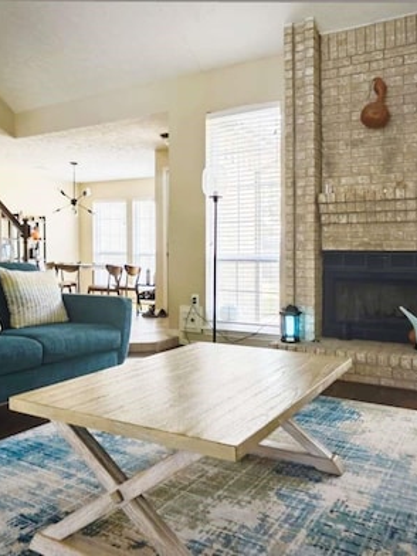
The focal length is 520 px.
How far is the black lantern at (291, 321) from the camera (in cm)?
397.1
